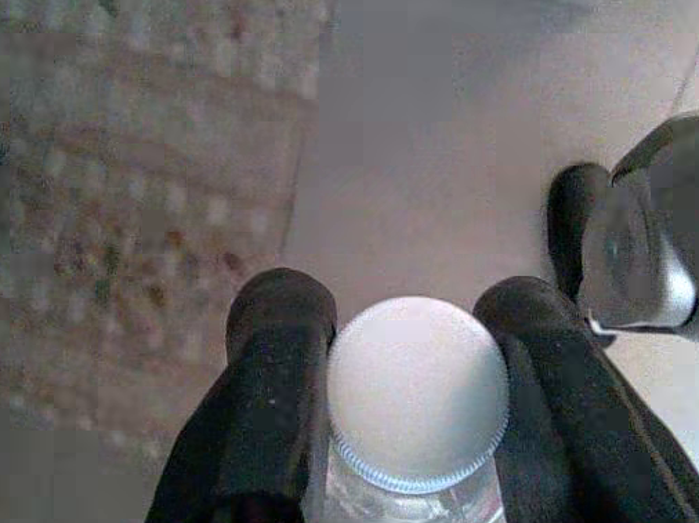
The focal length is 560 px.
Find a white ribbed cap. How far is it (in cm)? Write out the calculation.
Position in the image: (416, 385)
Edges: (417, 297), (417, 493)
Span in the image = 493 - 297 = 196 px
Real span ≈ 2.8 cm
Depth = focal length * real span / span in the image = 560 * 2.8 / 196 = 8.0 cm
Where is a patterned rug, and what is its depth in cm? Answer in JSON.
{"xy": [144, 93], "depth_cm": 63.4}
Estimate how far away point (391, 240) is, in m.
0.615
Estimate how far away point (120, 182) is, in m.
0.664
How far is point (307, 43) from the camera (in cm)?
59.1
